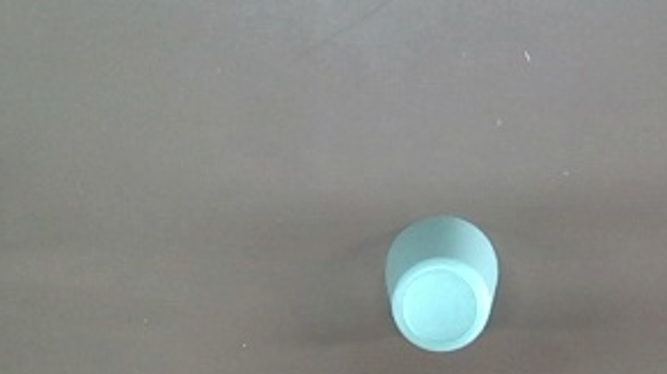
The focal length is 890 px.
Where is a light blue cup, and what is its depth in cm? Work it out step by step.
Location: (443, 260)
Edge pixels: (388, 283), (496, 283)
Size in the image = 496 - 388 = 108 px
Physical size: about 6.4 cm
Distance = focal length * physical size / size in the image = 890 * 6.4 / 108 = 52.7 cm
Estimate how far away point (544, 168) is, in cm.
58.2
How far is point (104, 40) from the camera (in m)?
0.562
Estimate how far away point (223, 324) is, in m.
0.596
